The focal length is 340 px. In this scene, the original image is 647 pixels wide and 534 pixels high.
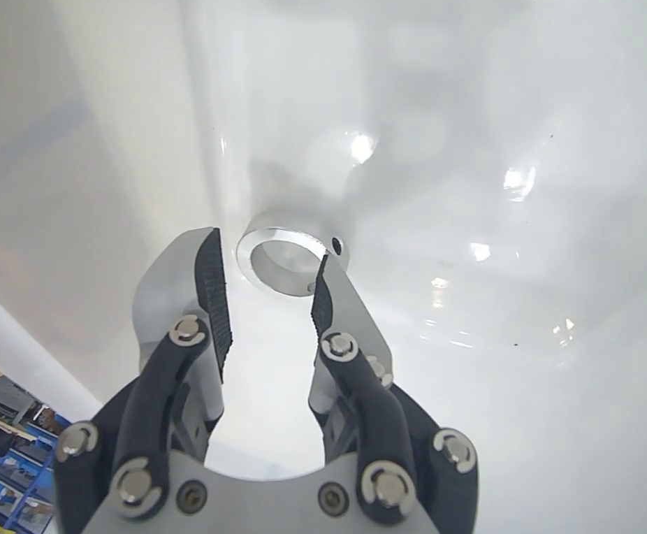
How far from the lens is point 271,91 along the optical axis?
4.16 inches

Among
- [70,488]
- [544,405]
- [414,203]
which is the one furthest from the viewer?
[544,405]

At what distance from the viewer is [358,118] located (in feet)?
0.351

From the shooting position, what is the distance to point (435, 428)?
8.0 centimetres

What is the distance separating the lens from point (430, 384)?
0.716ft

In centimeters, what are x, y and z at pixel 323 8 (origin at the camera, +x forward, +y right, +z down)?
(8.7, 0.0, -6.9)

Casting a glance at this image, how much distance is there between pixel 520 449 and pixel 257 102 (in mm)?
284

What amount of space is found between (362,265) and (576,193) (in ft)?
0.248

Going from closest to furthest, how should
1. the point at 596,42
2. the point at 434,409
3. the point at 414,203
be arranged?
the point at 596,42 → the point at 414,203 → the point at 434,409

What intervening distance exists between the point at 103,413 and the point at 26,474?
5.460 metres

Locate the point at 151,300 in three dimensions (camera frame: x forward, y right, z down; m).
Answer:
(0.094, -0.052, 0.010)

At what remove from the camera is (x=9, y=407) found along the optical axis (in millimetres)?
2735

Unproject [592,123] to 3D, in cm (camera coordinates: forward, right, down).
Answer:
(9.8, 7.3, -3.9)

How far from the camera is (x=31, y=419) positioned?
289.5 centimetres

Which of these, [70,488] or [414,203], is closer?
[70,488]

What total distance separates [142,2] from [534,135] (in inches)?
4.86

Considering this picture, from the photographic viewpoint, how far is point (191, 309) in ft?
0.306

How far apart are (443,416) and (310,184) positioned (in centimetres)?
20.4

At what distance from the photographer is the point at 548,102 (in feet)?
0.313

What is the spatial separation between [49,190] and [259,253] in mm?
89

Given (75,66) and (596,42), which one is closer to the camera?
(596,42)

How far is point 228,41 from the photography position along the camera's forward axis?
96 millimetres

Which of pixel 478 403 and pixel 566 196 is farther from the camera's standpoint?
pixel 478 403
